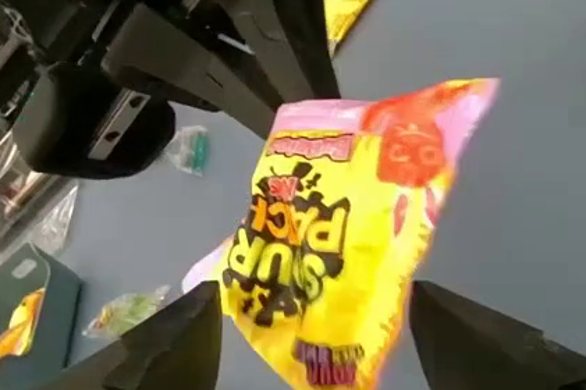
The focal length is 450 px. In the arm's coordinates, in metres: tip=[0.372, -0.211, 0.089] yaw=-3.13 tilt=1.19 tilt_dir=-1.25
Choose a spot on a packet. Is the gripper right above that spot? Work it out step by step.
Packet: at (348, 251)
Spot straight below the gripper: (323, 306)
Error right in the image ≈ 0.015 m
Error up in the image ≈ 0.001 m
Image right, in the arm's axes = (cos(yaw), sin(yaw)) = (cos(-3.13), sin(-3.13)) = (-1.000, -0.012)
Image up, in the arm's axes = (-sin(yaw), cos(yaw)) = (0.012, -1.000)
Move = error right × image right + error up × image up = 0.015 × (-1.000, -0.012) + 0.001 × (0.012, -1.000) = (-0.015, -0.001) m
New position = tip + move = (0.372, -0.211) + (-0.015, -0.001) = (0.357, -0.212) m
Length of the move = √((-0.015)² + (-0.001)²) = 0.015 m
Lined up (within 0.02 m)? 0.015 < 0.02, so yes
